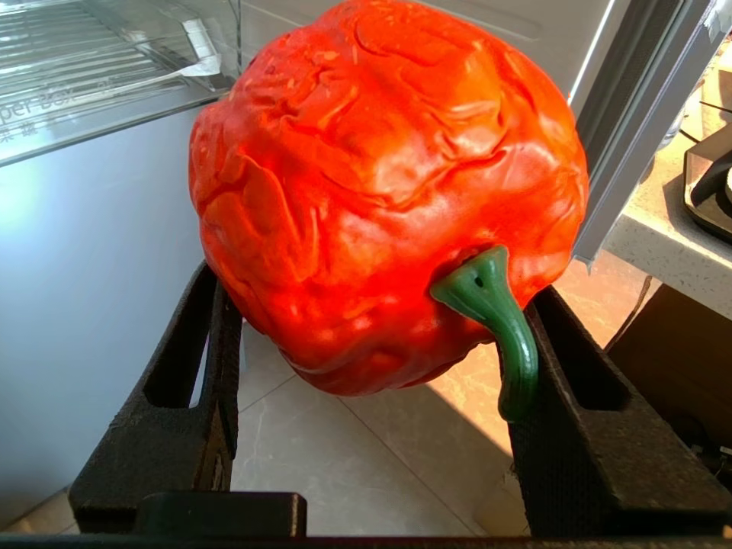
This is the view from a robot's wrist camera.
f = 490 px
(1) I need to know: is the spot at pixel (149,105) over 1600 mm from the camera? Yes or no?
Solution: No.
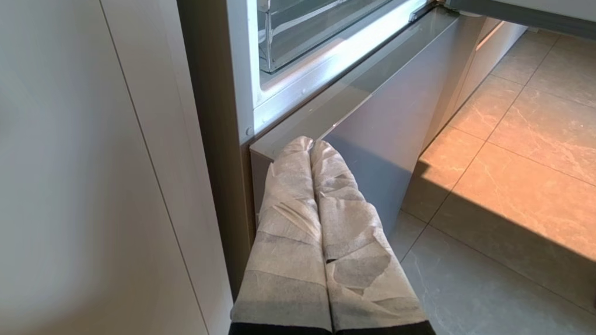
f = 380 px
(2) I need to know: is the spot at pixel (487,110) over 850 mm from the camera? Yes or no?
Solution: Yes.
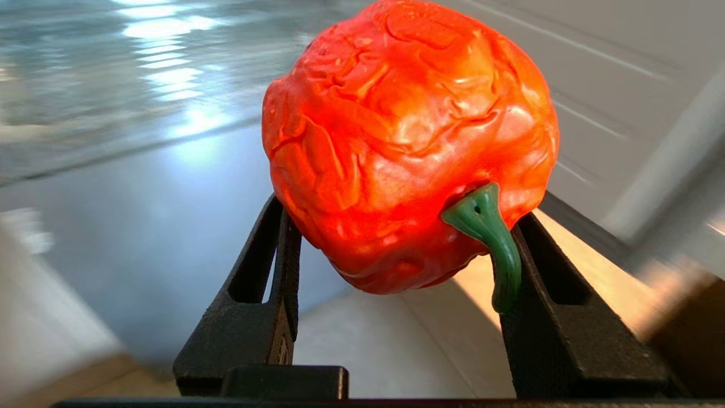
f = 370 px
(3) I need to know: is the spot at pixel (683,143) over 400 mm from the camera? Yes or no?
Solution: No.
